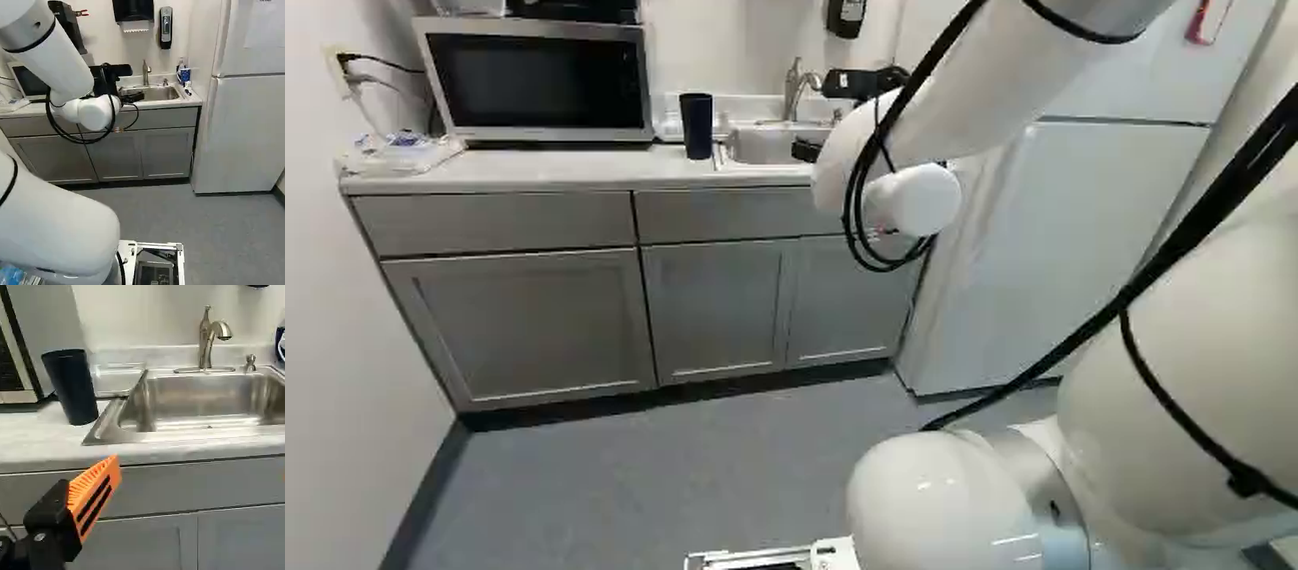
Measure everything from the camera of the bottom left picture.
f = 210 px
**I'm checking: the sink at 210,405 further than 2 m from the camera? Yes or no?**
No

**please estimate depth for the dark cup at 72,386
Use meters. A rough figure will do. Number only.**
0.54

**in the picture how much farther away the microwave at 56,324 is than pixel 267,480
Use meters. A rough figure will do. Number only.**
0.27

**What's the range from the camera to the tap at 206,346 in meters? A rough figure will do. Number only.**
0.76

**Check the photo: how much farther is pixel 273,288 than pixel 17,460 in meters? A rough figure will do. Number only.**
0.20

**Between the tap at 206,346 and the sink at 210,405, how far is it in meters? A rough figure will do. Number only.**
0.24

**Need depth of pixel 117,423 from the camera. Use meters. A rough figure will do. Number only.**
0.57

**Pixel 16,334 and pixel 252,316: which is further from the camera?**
pixel 252,316

